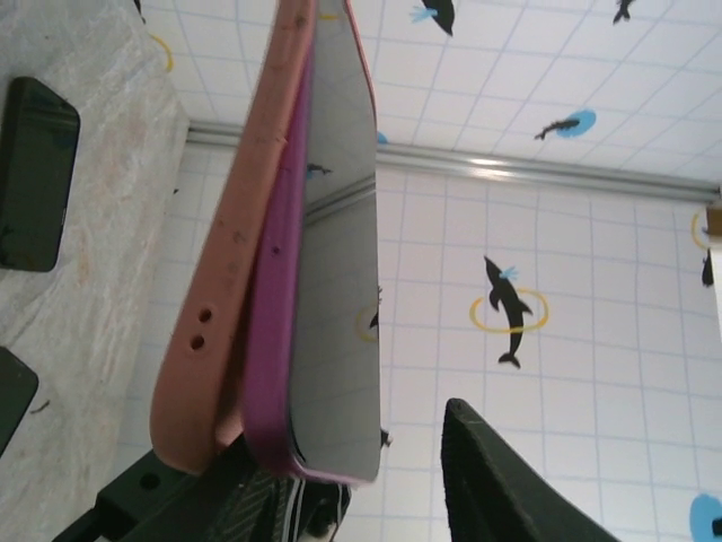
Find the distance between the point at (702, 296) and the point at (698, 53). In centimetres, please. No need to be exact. 44 cm
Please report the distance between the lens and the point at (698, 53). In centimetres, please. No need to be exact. 54 cm
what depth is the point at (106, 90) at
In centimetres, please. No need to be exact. 46 cm
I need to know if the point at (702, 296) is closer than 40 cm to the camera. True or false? false
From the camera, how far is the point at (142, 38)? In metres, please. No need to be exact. 0.53 m
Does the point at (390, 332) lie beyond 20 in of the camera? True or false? true
